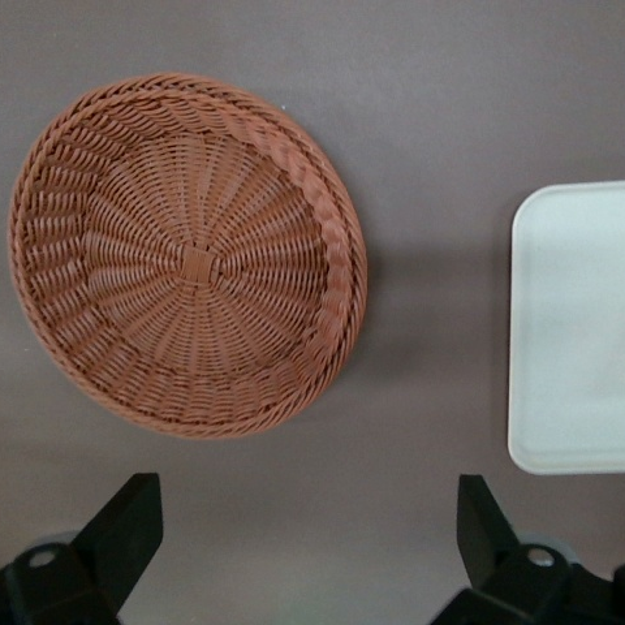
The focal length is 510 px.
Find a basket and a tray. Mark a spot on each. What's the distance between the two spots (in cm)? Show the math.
Basket: at (184, 255), depth ~ 44.2 cm
Tray: at (582, 391), depth ~ 46.2 cm
Difference in the image plane ~ 37.9 cm
Depth difference = 46.2 - 44.2 = 2.0 cm
Total distance = sqrt(difference in the image plane**2 + depth difference**2) = sqrt(37.9**2 + 2.0**2) = 38.0 cm
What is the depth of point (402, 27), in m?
0.39
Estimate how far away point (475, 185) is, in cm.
41.6
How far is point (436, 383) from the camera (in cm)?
47.1
